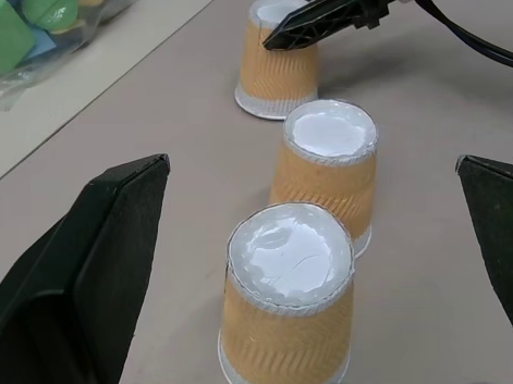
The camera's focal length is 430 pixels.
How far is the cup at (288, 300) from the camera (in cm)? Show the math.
Actual size ≈ 5.3 cm
Opposite edges: (224, 296), (352, 304)
Size in the image = √((352 − 224)² + (304 − 296)²) = 128 px
Distance = focal length × actual size ÷ size in the image = 430 × 5.3 ÷ 128 = 17.8 cm
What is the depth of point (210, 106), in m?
0.370
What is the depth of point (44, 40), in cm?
40.3
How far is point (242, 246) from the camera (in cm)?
17.3
